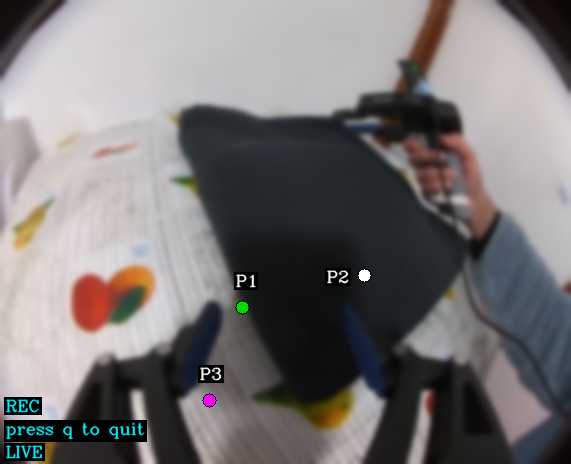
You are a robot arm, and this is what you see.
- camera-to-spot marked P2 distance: 14.7 cm
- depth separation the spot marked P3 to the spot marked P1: 5.2 cm
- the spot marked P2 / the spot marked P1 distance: 9.5 cm
